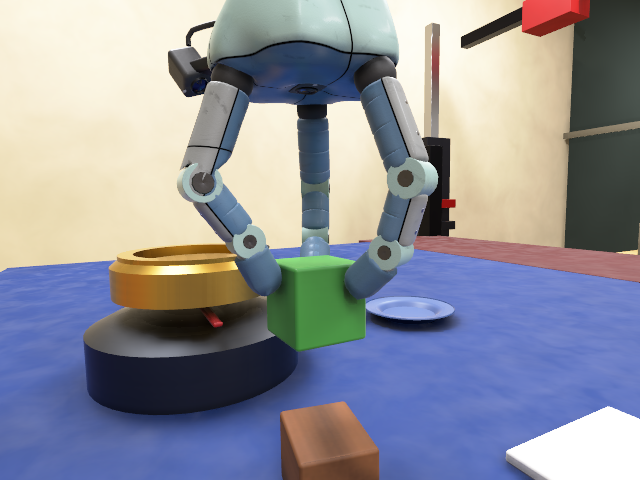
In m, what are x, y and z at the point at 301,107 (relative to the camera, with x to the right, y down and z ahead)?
(-0.011, -0.077, 0.231)

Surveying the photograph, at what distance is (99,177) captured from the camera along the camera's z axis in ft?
7.335

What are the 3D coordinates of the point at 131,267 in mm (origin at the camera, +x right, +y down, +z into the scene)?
(-155, 23, 325)

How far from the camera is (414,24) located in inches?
123.26

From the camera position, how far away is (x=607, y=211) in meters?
3.773

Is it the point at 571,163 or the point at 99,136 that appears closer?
the point at 99,136

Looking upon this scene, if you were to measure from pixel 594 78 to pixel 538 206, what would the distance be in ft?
4.276

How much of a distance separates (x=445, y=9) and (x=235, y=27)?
374.0 cm

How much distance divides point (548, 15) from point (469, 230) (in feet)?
5.788

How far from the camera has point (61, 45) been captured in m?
2.108

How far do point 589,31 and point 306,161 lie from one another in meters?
4.845

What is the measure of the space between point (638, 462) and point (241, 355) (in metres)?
0.262

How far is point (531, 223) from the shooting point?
13.011 ft

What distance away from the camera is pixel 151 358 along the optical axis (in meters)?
0.295

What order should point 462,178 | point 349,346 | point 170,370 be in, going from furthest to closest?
point 462,178
point 349,346
point 170,370

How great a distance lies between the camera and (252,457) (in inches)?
9.75

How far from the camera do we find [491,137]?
11.864 feet

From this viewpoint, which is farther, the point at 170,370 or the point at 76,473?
the point at 170,370

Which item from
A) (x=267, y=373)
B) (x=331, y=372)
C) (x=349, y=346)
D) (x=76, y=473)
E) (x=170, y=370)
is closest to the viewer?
(x=76, y=473)

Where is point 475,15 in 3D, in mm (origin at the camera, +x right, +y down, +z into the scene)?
(1339, -1934, 3412)

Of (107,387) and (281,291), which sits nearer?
(281,291)

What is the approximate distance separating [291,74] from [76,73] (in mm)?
2510

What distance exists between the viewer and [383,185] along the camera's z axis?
3118 mm
